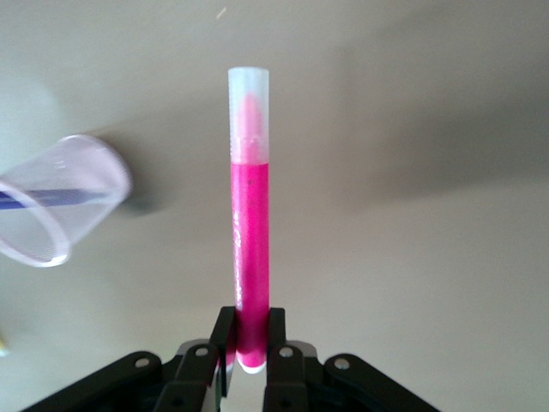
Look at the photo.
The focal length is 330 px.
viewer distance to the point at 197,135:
279 mm.
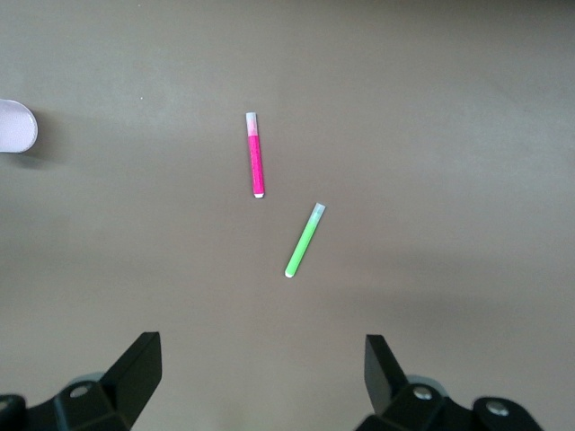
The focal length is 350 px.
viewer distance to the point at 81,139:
552 mm.
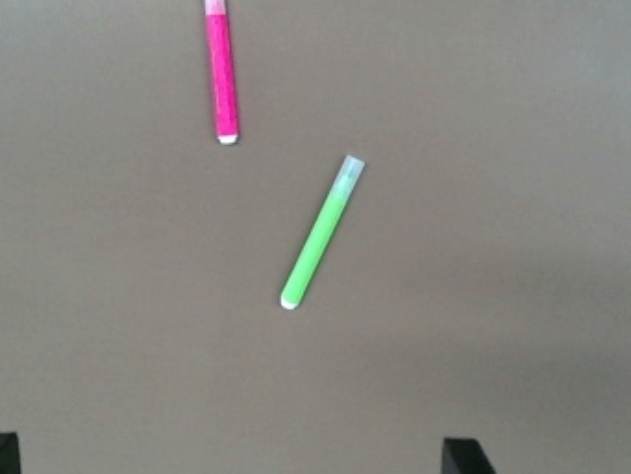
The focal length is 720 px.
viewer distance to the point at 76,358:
592 mm.
